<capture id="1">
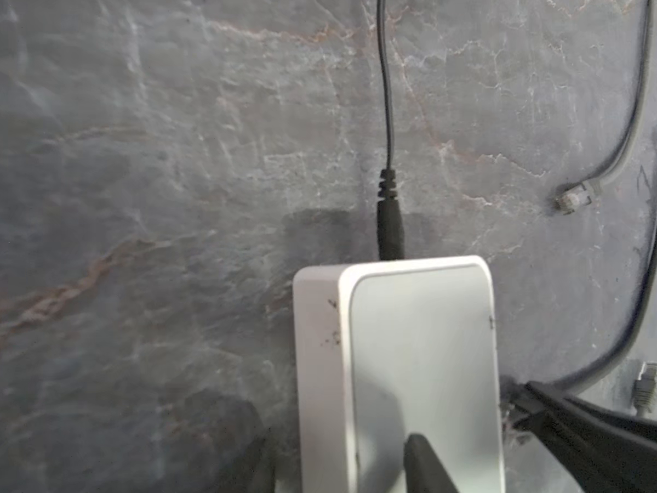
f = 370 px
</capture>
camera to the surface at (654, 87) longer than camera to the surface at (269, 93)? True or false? true
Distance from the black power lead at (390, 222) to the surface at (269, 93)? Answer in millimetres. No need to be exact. 51 millimetres
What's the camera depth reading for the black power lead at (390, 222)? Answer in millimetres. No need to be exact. 115 millimetres
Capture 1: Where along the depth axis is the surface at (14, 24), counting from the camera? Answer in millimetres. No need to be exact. 73 millimetres
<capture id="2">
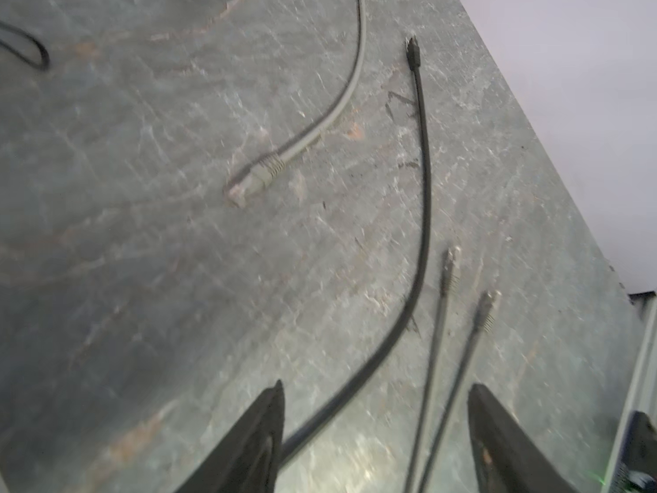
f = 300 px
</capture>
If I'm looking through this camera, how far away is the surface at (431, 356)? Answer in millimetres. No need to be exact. 234 millimetres
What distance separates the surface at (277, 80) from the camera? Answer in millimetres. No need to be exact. 246 millimetres
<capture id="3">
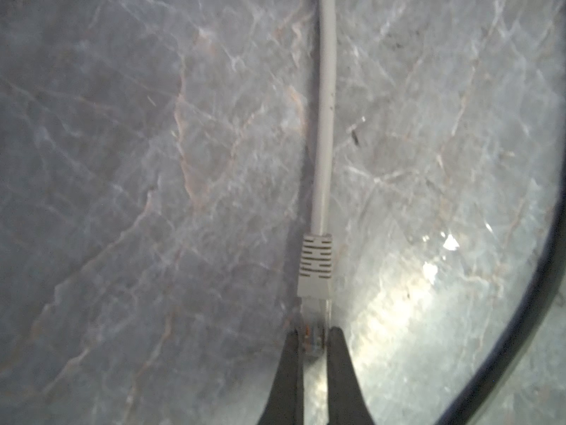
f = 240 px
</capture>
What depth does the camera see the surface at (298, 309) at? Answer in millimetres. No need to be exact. 99 millimetres
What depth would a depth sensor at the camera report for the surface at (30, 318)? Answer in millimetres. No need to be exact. 104 millimetres
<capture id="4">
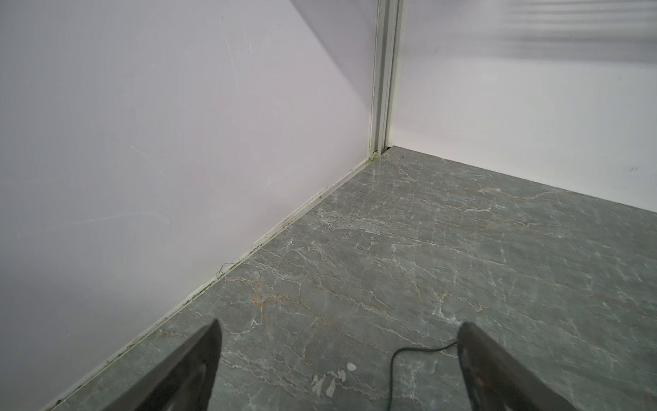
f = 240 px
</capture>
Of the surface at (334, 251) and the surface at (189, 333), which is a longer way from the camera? the surface at (334, 251)
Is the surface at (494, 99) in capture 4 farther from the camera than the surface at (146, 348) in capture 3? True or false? true
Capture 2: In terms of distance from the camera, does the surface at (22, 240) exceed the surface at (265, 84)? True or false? false
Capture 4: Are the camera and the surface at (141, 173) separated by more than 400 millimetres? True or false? false
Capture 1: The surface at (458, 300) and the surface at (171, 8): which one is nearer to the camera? the surface at (171, 8)
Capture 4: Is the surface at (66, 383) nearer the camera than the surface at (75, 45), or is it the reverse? the surface at (75, 45)
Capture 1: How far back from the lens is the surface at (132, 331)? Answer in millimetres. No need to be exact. 82 millimetres
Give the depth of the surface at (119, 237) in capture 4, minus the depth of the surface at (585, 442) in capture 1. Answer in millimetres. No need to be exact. 83 millimetres
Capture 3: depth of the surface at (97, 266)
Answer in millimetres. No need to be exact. 101 millimetres
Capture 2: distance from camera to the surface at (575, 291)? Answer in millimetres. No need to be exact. 335 millimetres
